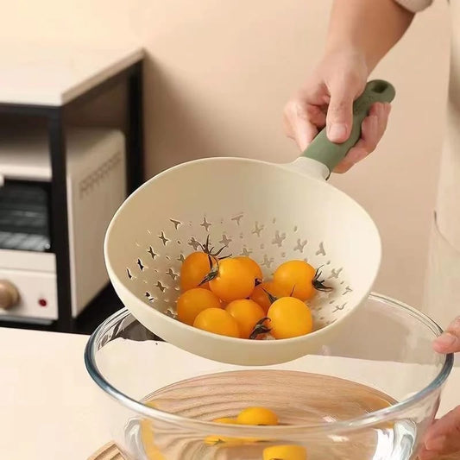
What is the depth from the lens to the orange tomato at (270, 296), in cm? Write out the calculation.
Opposite edges: (251, 298), (289, 295)
Physical span across the line of sight ≈ 3.0 cm
Apparent span = sqrt((289 - 251)^2 + (298 - 295)^2) = 38 px
Focal length ≈ 810 px
Distance = focal length * physical span / apparent span = 810 * 3.0 / 38 = 63.9 cm
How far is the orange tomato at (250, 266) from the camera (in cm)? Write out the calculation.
Opposite edges: (238, 255), (261, 281)
Physical span across the line of sight ≈ 2.6 cm
Apparent span = sqrt((261 - 238)^2 + (281 - 255)^2) = 35 px
Distance = focal length * physical span / apparent span = 810 * 2.6 / 35 = 60.2 cm
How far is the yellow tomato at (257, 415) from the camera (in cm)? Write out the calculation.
Opposite edges: (236, 417), (277, 417)
Physical span across the line of sight ≈ 2.9 cm
Apparent span = 277 - 236 = 41 px
Distance = focal length * physical span / apparent span = 810 * 2.9 / 41 = 57.3 cm
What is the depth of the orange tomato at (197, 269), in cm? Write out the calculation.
Opposite edges: (195, 251), (195, 288)
Physical span across the line of sight ≈ 2.8 cm
Apparent span = 288 - 251 = 37 px
Distance = focal length * physical span / apparent span = 810 * 2.8 / 37 = 61.3 cm
